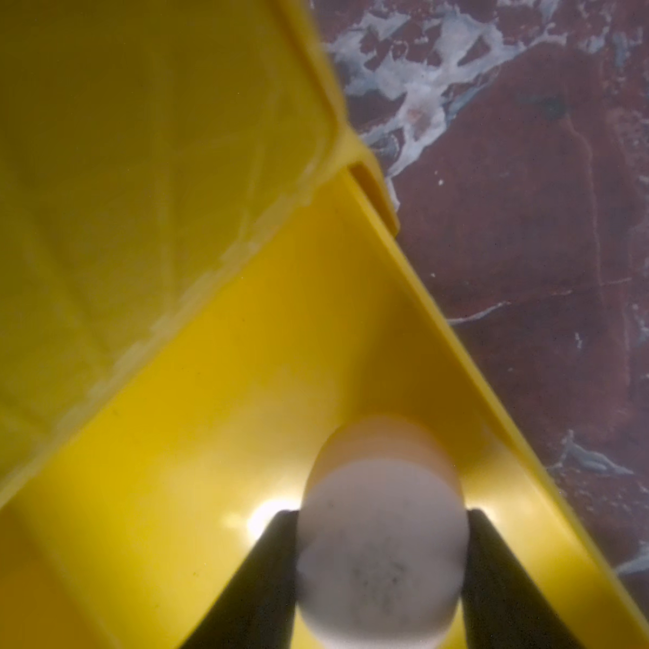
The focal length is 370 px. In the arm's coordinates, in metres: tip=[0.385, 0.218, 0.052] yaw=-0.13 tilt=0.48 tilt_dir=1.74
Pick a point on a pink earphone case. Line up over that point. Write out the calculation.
Pink earphone case: pixel (381, 540)
Where the gripper would land: (378, 527)
Error right in the image: about 0.002 m
Error up in the image: about 0.004 m
Image right, in the arm's axes = (cos(yaw), sin(yaw)) = (cos(-0.13), sin(-0.13)) = (0.992, -0.130)
Image up, in the arm's axes = (-sin(yaw), cos(yaw)) = (0.130, 0.992)
Move = error right * image right + error up * image up = 0.002 * (0.992, -0.130) + 0.004 * (0.130, 0.992) = (0.003, 0.004) m
Goal = tip + move = (0.385, 0.218) + (0.003, 0.004) = (0.388, 0.222) m
Distance to move = sqrt(0.003^2 + 0.004^2) = 0.005 m
Lined up already (within 0.02 m)? 0.005 < 0.02, so yes
